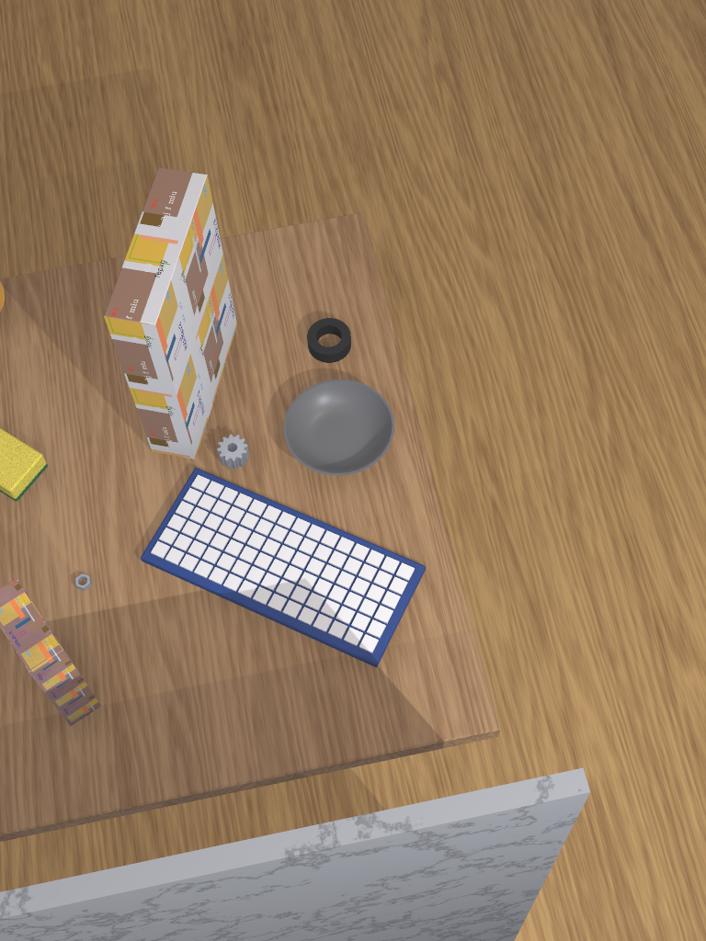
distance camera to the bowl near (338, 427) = 5.2 feet.
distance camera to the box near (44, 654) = 4.2 feet.
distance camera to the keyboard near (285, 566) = 4.9 feet.
